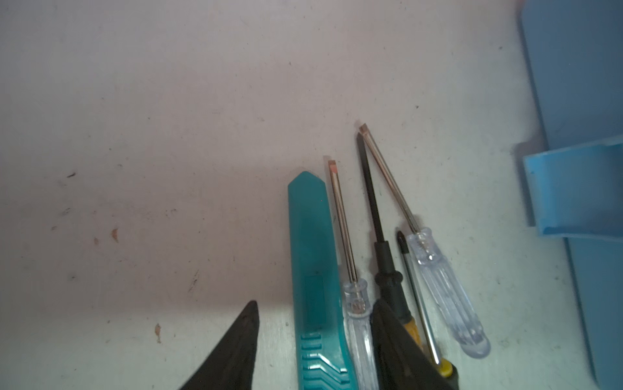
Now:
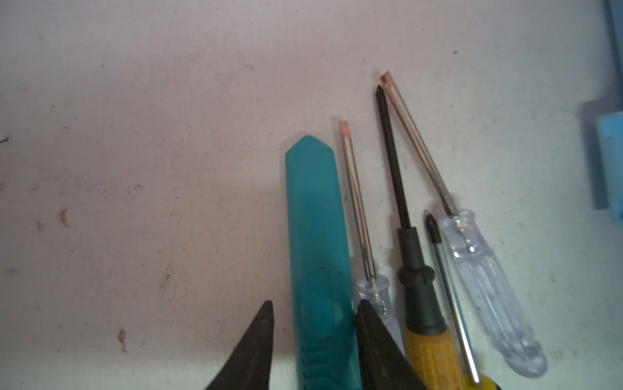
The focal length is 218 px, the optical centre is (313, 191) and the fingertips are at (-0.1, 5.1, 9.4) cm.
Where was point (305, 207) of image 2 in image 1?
[303, 225]
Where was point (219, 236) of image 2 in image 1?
[236, 248]
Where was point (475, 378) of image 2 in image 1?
[435, 360]
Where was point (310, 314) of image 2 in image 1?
[307, 310]
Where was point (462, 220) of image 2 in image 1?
[422, 235]
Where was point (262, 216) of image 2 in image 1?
[270, 233]
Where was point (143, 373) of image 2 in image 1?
[173, 360]
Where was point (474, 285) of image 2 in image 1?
[434, 286]
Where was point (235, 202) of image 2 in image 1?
[249, 222]
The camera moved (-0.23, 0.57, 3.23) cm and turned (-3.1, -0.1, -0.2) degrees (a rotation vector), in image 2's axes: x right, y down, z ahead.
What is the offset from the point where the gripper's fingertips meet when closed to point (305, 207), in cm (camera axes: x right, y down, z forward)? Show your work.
Same point in image 1: (303, 225)
Lens distortion: small
Corrected for the turn = (303, 225) rotated by (3.1, 0.1, 0.2) degrees = (303, 213)
Shift in y = 213 - 207 = 6 px, too small to triangulate
Depth by eye ≈ 10.0 cm
Right of the camera = (x - centre x) · depth / focal length = (305 - 313) · 10.0 / 218 = -0.4 cm
Down from the camera = (y - centre y) · depth / focal length = (207 - 191) · 10.0 / 218 = 0.7 cm
Offset = (right, down, depth) - fingertips = (-0.4, 0.7, 10.0) - (-0.1, 5.1, 9.4) = (-0.3, -4.4, 0.6) cm
Between the fingers? no
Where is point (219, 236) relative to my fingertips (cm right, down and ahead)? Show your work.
Same point in image 1: (236, 248)
Lens distortion: small
Corrected for the turn = (236, 248) rotated by (3.1, 0.1, 0.2) degrees = (237, 235)
Shift in x = 237 - 219 = 18 px
Pixels from centre = 237 - 313 = -76 px
Depth = (focal length · move right - pixels from centre · move ahead) / shift = (218 · (-0.23) - (-76) · 3.23) / 18 = (-50.14 - (-245.48)) / 18 = 195.34 / 18 = 10.9 cm
Right of the camera = (x - centre x) · depth / focal length = (219 - 313) · 10.9 / 218 = -4.7 cm
Down from the camera = (y - centre y) · depth / focal length = (236 - 191) · 10.9 / 218 = 2.2 cm
Offset = (right, down, depth) - fingertips = (-4.7, 2.2, 10.9) - (-0.1, 5.1, 9.4) = (-4.6, -2.9, 1.5) cm
Between the fingers? no
